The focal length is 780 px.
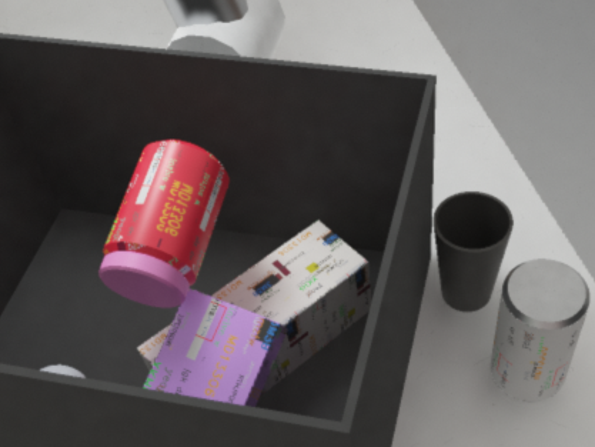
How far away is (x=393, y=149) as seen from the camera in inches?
25.95

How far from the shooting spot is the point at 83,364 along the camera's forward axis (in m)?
0.724

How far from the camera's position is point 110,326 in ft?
2.458

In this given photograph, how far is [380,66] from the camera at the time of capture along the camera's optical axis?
957 millimetres

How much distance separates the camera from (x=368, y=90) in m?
0.619

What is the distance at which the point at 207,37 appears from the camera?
2.565ft

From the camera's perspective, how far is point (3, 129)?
29.64 inches

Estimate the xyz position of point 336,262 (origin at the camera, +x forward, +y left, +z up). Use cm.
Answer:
(67.5, -3.4, -3.3)

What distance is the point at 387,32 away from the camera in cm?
99.8

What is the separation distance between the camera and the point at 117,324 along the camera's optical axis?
0.749 m
